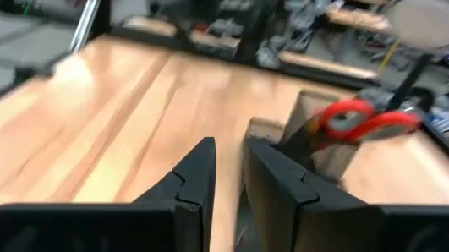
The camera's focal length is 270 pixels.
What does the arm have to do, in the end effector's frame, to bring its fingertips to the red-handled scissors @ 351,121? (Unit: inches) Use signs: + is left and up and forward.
[-4.9, -1.9, 5.1]
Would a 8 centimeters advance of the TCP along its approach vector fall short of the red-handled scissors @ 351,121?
Yes.
